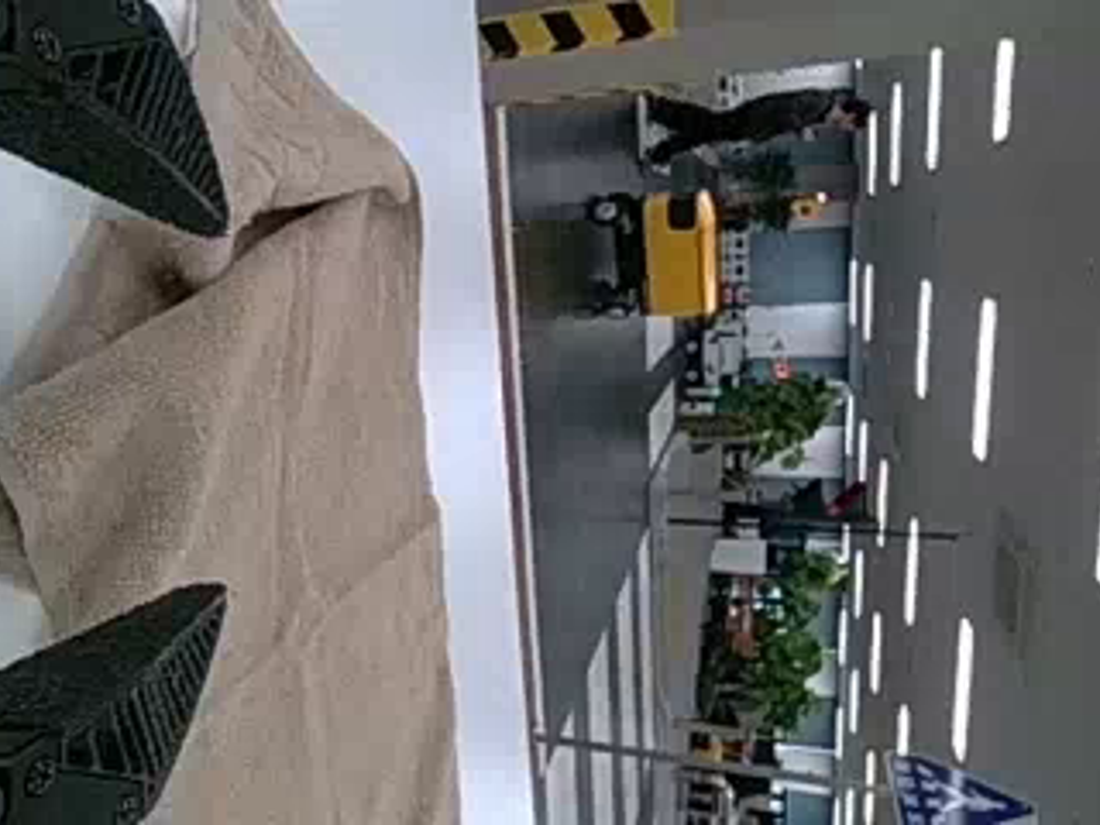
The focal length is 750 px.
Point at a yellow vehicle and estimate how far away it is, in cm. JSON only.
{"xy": [665, 225], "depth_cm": 447.7}
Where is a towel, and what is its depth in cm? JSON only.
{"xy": [194, 448], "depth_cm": 29.7}
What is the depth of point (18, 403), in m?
0.242
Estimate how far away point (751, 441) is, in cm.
902.3
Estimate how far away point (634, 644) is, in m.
6.086
